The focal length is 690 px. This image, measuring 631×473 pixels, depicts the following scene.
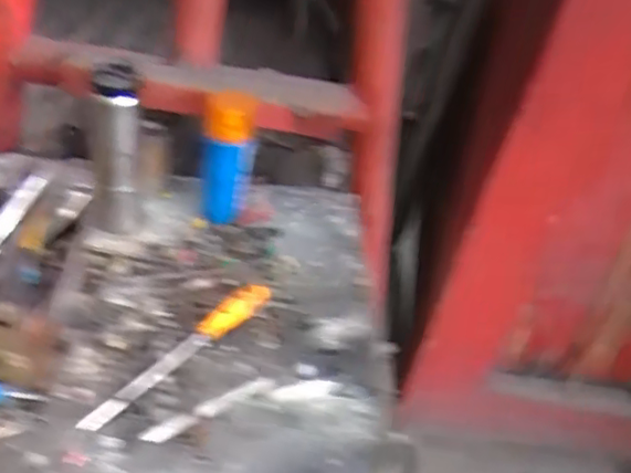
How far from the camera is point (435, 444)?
1.797m

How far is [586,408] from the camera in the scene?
1.706 m

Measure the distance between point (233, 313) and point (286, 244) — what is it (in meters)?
0.200

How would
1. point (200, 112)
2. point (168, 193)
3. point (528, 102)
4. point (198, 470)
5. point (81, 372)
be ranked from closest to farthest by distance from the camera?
1. point (198, 470)
2. point (81, 372)
3. point (200, 112)
4. point (168, 193)
5. point (528, 102)

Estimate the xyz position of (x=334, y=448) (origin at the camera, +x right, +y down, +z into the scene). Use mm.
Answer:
(20, 232, 759)

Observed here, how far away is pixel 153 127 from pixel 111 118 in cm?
17.5

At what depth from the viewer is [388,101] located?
4.560 ft

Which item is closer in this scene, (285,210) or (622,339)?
(285,210)

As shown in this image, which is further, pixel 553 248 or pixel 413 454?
pixel 413 454

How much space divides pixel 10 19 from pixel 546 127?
92.8 cm

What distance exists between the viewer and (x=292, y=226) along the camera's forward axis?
3.499ft

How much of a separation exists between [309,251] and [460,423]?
0.947 metres

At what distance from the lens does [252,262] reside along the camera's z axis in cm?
99.0

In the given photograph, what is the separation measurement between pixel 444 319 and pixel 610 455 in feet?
1.818

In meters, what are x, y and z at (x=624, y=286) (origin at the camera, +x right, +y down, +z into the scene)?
(0.660, 0.107, 1.507)

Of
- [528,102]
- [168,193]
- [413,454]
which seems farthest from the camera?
[413,454]

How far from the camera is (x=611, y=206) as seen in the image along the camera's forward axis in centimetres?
142.4

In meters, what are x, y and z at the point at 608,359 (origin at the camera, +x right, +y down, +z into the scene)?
(0.676, 0.285, 1.629)

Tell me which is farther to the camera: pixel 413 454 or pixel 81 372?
pixel 413 454

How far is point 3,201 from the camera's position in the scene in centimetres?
84.5

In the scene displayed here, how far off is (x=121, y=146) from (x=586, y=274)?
1041 millimetres

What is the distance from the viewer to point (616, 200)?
4.666 feet

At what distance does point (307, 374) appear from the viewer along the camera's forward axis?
2.762ft
